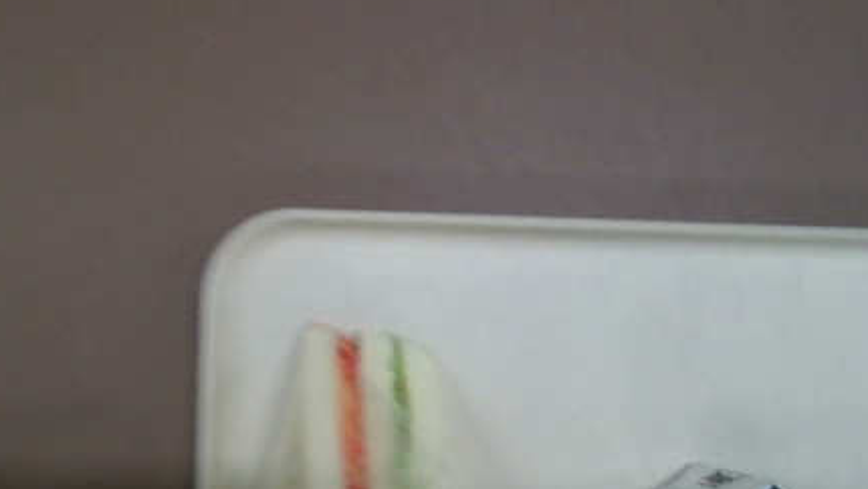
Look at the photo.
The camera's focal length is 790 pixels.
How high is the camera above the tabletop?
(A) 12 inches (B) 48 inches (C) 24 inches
(A)
